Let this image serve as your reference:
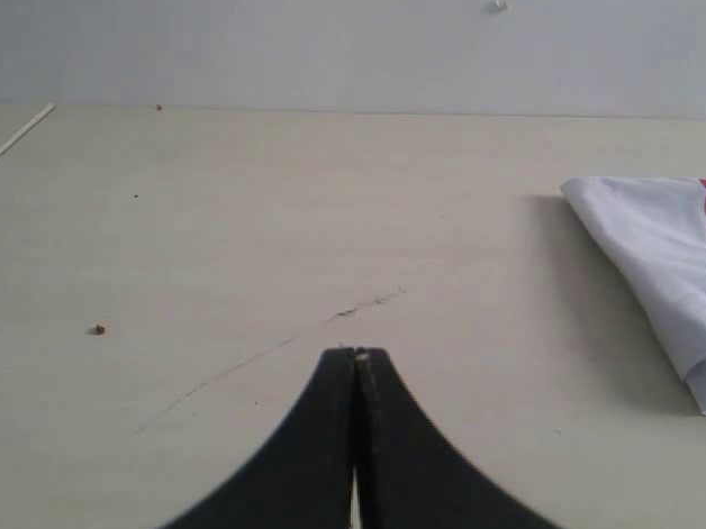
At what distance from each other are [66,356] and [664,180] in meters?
0.480

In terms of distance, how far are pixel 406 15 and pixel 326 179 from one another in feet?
0.697

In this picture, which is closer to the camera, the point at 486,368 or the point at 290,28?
the point at 486,368

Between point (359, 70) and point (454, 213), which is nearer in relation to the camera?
point (454, 213)

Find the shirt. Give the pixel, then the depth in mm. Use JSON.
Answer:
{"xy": [658, 255], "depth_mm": 405}

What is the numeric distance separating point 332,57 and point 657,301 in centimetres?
43.2

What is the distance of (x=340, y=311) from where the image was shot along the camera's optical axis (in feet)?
1.273

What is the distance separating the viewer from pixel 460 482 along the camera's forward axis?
2.79 inches

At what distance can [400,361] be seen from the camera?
35.2cm

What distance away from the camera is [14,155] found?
0.572 meters

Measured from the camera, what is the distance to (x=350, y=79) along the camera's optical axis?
0.642 meters

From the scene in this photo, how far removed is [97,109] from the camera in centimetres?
67.0

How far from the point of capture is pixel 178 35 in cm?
61.0

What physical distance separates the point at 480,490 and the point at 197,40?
0.641 m

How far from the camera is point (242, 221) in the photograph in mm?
477

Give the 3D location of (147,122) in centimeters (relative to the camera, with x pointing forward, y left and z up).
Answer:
(64.0, 23.8, 16.5)

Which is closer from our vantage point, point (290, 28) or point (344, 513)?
point (344, 513)

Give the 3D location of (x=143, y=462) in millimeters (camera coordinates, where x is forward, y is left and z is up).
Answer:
(297, 110, -103)
